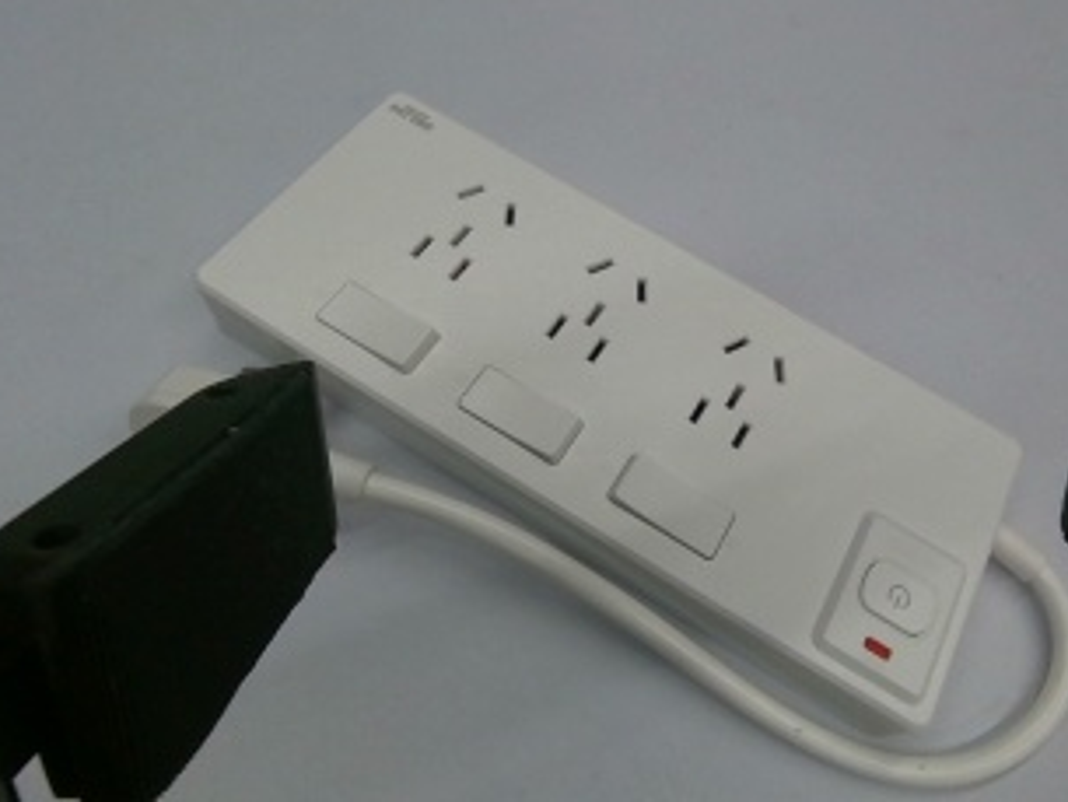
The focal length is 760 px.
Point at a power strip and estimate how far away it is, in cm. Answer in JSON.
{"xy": [747, 471], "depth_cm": 19.5}
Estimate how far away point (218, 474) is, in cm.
6.9
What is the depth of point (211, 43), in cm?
26.0
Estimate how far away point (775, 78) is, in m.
0.293
